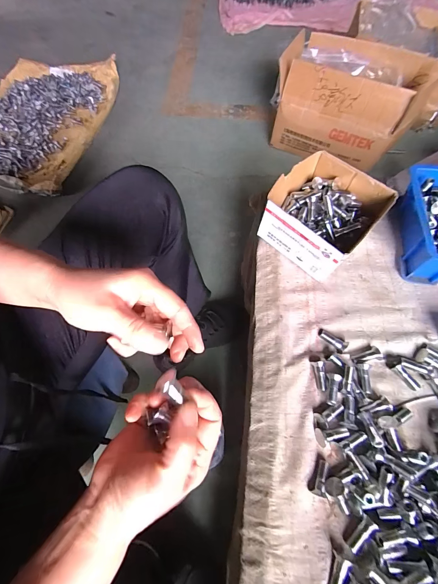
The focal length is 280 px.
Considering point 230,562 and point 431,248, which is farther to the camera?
point 230,562

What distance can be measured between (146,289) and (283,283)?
0.260m

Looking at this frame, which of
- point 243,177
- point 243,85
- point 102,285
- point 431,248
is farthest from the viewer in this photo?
point 243,85

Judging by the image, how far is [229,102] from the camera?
1.197 m

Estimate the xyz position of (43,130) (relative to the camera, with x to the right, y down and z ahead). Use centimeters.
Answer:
(-66.8, -61.3, 100.1)

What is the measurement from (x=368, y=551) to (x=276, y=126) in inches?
41.00

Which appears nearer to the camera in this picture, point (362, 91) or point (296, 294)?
point (296, 294)

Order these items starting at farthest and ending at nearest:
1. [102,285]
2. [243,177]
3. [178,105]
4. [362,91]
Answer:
1. [178,105]
2. [243,177]
3. [362,91]
4. [102,285]

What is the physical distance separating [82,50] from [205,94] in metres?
0.708

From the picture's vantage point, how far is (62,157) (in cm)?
95.1

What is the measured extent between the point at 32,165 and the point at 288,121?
2.904 ft

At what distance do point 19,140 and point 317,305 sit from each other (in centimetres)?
120.1

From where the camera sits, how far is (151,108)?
1104 millimetres

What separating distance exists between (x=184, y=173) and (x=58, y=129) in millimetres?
557

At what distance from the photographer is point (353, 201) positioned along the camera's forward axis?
1.491 feet

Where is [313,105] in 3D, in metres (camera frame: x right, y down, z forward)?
(0.289, -0.572, 0.852)

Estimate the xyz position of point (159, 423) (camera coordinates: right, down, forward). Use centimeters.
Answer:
(-5.0, 10.7, 23.7)

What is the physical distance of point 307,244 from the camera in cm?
40.0

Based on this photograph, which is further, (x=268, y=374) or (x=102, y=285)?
(x=268, y=374)

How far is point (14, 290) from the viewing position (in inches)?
9.30

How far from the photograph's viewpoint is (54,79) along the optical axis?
3.751 feet

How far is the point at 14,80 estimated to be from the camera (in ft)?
3.682

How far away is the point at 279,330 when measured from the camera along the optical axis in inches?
15.87
